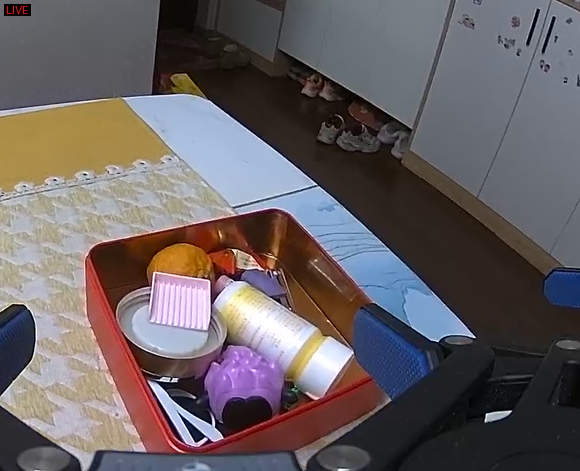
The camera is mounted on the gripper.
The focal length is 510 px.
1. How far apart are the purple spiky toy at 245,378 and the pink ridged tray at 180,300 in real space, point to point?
Approximately 3.0 inches.
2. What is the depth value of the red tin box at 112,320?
I'd estimate 12.3 inches.
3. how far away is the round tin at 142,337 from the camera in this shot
The depth is 12.6 inches.
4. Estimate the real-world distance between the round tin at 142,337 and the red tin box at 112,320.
Estimated: 0.9 inches.
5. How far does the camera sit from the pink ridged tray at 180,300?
The pink ridged tray at 180,300 sits about 14.0 inches away.
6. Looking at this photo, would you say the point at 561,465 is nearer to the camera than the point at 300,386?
yep
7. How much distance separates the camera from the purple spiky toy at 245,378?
Its depth is about 12.5 inches.
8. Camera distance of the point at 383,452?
Somewhere near 2.7 inches.
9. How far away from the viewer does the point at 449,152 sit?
The point at 449,152 sits about 83.8 inches away.
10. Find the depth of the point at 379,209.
79.6 inches, roughly.
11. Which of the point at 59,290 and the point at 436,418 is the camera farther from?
the point at 59,290
